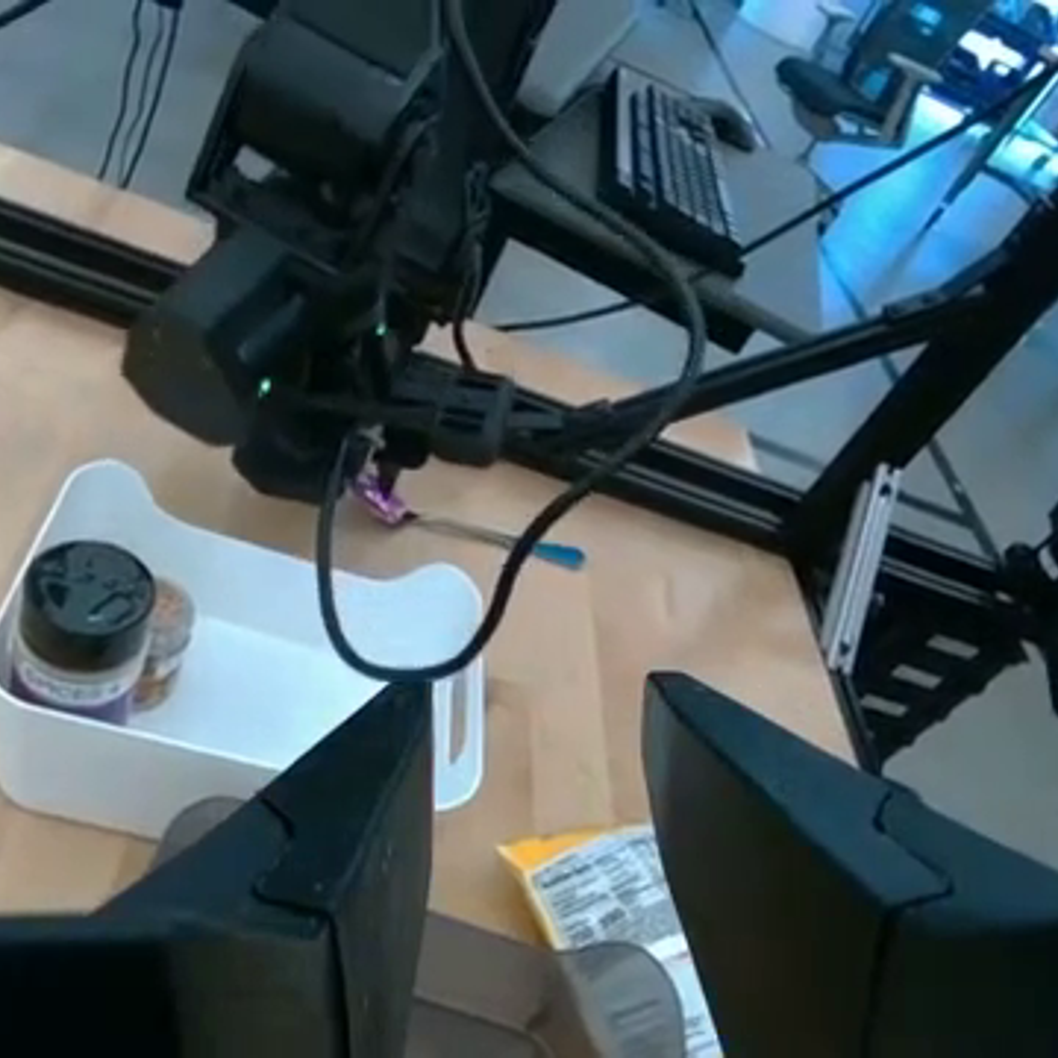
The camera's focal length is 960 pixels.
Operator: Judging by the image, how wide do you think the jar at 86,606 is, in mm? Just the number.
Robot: 42
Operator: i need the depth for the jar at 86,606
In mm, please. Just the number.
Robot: 327
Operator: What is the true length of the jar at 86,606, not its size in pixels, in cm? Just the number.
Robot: 6.1
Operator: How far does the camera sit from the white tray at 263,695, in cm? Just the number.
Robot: 46.4
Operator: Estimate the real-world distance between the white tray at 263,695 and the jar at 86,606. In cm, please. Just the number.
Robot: 15.1
